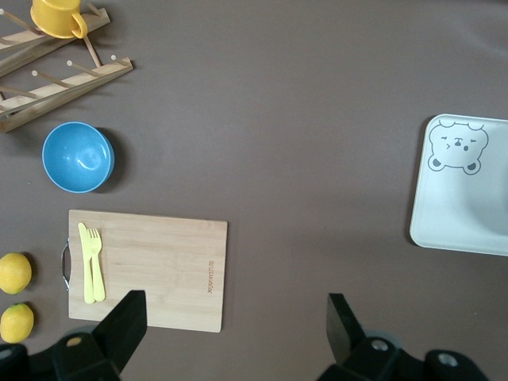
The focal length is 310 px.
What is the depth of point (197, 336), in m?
0.663
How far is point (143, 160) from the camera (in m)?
0.630
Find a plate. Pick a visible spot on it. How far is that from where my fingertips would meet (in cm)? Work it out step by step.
Where the fingertips would meet: at (237, 310), depth ≈ 16.4 cm
Plate: at (461, 198), depth ≈ 61.2 cm
Forward = object depth - fingertip depth = 61.2 - 16.4 = 44.8 cm
Right of the fingertips ≈ 42.2 cm
Down from the fingertips ≈ -5.2 cm
Total distance = √(forward² + right² + down²) = √(44.8² + 42.2² + (-5.2)²) = 61.8 cm
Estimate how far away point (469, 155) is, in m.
0.603
